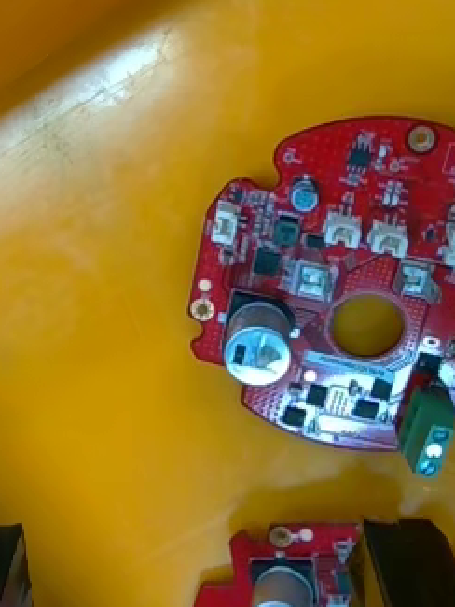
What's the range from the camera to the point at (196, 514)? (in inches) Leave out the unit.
8.5
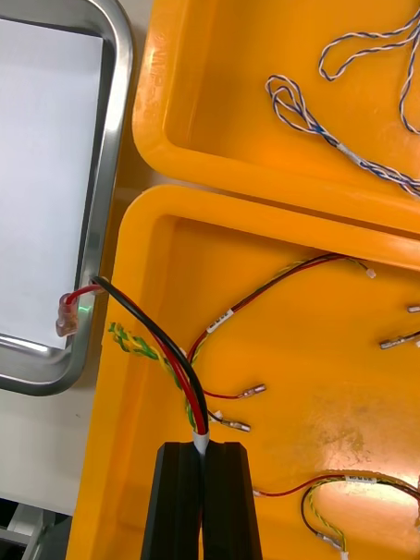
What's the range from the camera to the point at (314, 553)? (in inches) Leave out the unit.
12.0
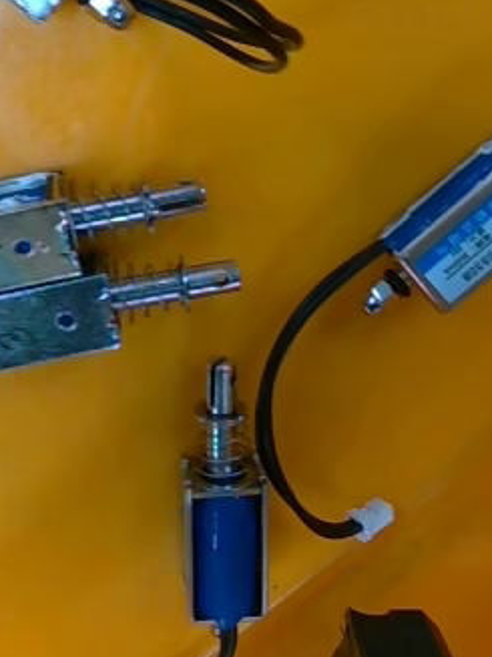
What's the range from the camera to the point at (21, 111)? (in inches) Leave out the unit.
4.9
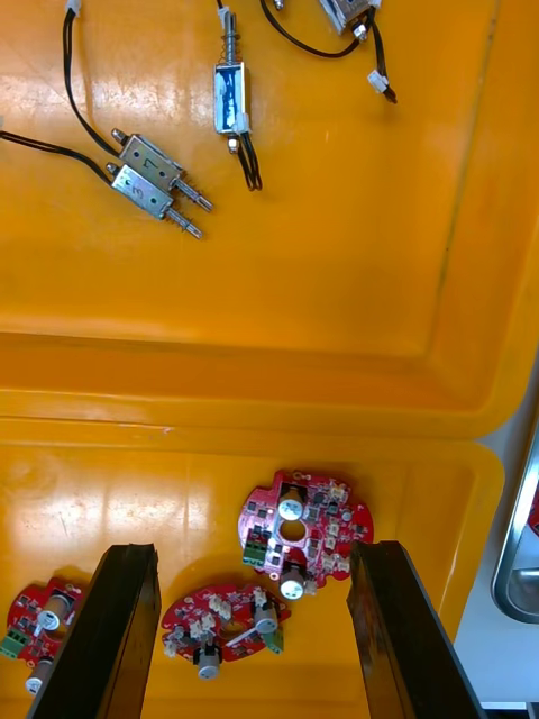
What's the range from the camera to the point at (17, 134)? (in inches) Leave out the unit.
8.8
